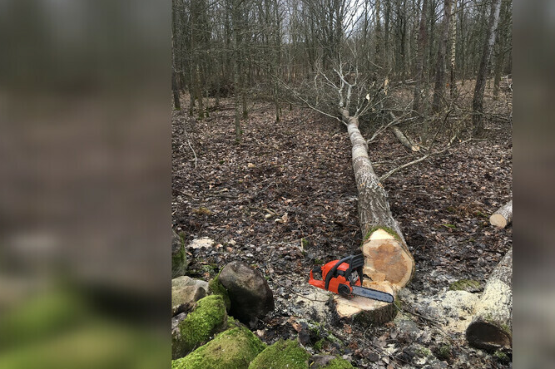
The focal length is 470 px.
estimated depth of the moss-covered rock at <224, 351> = 284.6 cm
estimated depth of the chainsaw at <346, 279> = 383.8 cm
